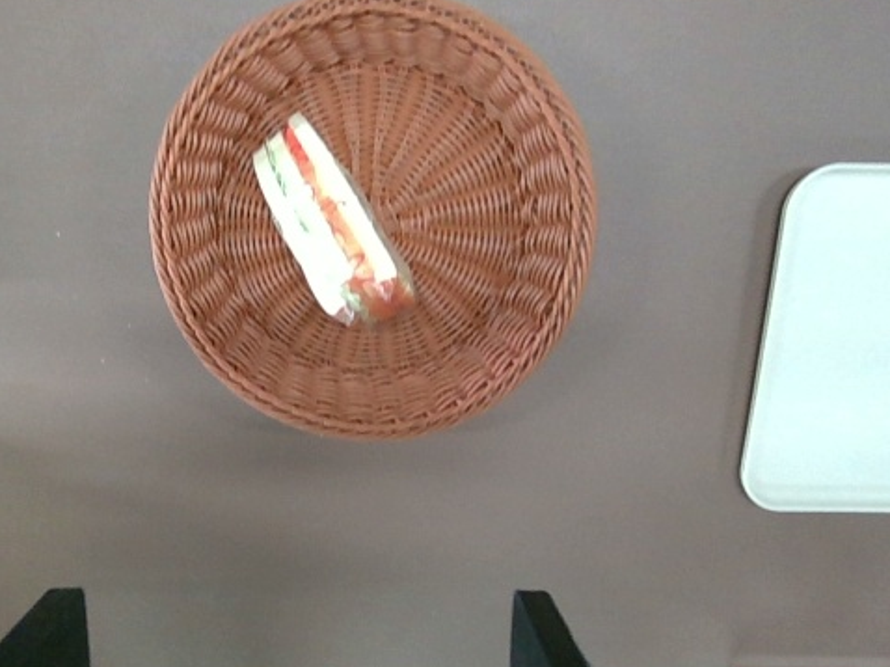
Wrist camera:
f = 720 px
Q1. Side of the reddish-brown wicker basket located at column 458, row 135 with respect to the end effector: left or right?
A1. The answer is right.

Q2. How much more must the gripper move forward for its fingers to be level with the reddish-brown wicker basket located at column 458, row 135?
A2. Roughly 36.2 cm.

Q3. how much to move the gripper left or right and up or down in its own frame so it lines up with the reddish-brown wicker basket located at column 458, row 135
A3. Move 8.3 cm right and 15.5 cm up.

